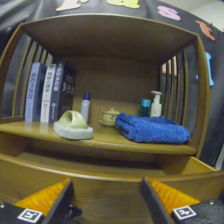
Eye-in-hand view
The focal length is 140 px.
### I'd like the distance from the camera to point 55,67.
Approximately 46.2 cm.

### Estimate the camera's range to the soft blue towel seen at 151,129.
Approximately 29.9 cm.

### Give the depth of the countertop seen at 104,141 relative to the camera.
Approximately 27.7 cm.

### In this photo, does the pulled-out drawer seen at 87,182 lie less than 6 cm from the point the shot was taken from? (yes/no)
No.

